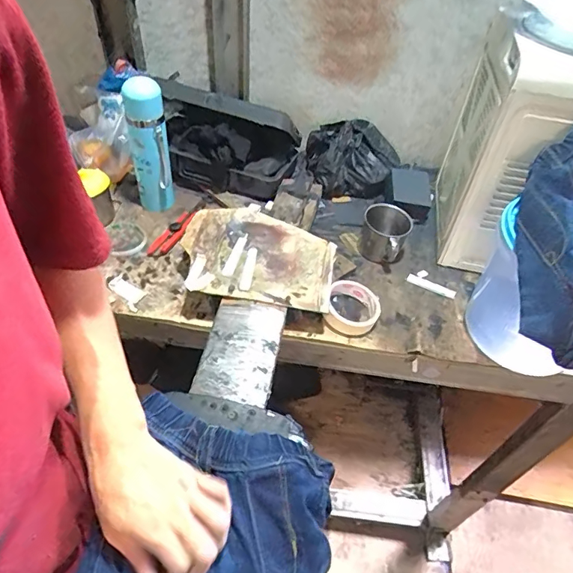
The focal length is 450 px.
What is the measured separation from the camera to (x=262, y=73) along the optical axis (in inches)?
40.77

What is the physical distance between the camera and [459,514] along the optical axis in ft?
3.844

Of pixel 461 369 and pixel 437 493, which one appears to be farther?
pixel 437 493

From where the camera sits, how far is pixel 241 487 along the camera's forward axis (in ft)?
1.557

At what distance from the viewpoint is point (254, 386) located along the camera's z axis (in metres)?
0.577

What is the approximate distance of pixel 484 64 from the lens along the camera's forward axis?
2.295ft

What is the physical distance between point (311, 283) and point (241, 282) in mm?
107

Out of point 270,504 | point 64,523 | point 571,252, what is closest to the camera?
point 64,523

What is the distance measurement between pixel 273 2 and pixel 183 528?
931mm

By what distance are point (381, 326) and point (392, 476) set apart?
859mm

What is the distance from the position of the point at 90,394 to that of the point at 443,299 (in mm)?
578

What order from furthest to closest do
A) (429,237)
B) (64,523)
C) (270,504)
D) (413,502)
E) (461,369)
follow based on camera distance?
(413,502), (429,237), (461,369), (270,504), (64,523)

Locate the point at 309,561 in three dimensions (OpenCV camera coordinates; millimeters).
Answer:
(23, 276, 457)

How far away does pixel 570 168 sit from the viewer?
0.577m

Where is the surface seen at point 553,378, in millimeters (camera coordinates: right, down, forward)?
(412, 142, 700)

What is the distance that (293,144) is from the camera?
36.17 inches

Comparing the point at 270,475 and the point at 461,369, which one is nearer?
the point at 270,475

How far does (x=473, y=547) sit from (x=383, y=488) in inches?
11.28

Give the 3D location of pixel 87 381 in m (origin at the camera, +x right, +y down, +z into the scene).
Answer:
(-0.185, 0.088, 0.422)

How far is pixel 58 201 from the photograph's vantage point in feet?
1.179

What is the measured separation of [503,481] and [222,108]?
0.988 m

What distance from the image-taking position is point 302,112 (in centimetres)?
108.2

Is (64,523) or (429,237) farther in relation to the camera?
(429,237)
